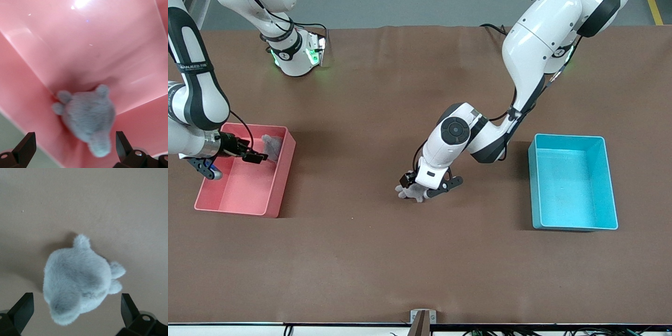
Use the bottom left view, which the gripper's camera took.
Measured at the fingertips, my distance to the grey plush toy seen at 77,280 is 2.3 centimetres.
